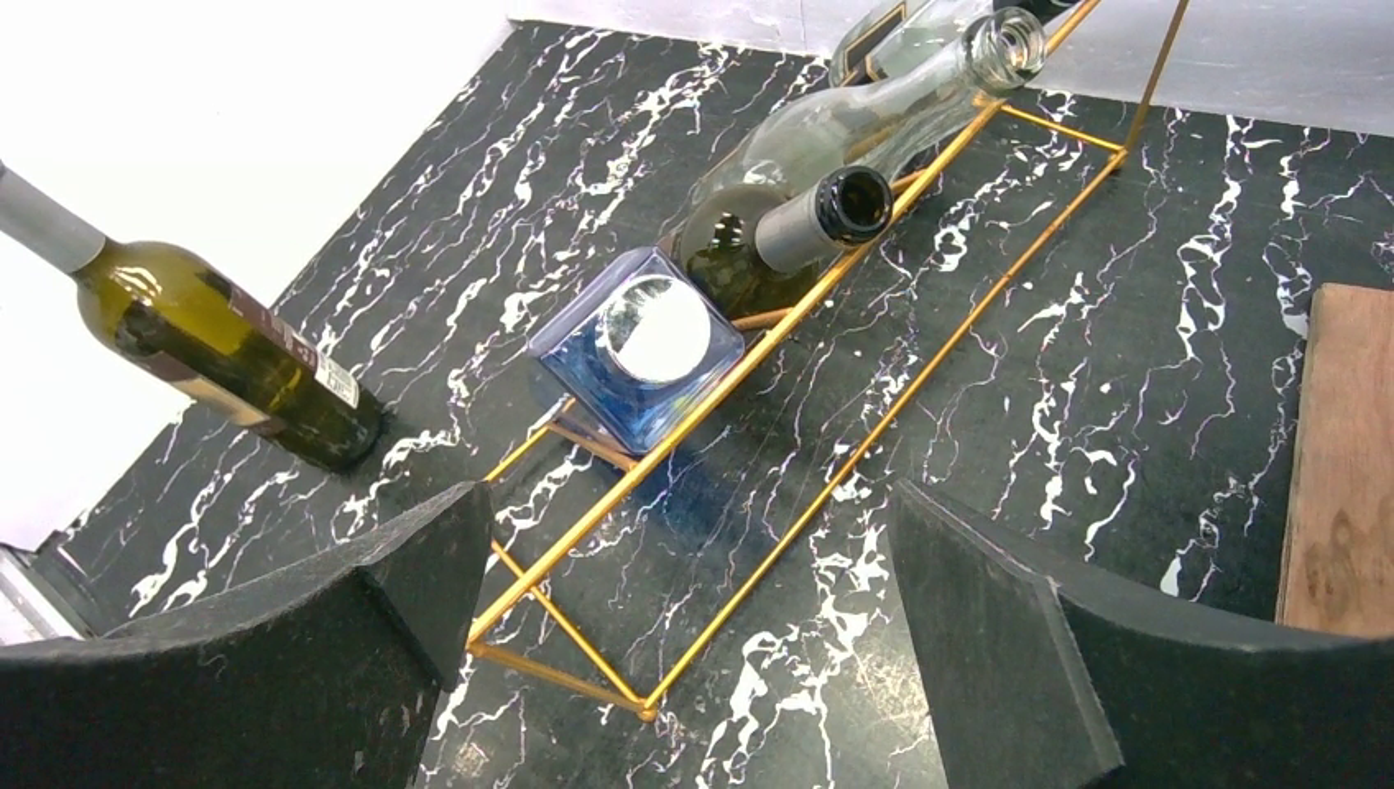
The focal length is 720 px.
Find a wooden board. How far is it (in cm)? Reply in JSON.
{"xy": [1340, 462], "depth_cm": 37.8}
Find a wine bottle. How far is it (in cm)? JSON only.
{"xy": [214, 347], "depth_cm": 43.6}
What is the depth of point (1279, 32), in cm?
47.1
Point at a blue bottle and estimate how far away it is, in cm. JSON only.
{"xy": [651, 347], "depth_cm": 22.8}
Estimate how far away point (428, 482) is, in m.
0.534
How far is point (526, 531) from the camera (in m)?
0.493
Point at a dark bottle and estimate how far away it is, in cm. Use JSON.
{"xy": [791, 232], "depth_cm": 28.7}
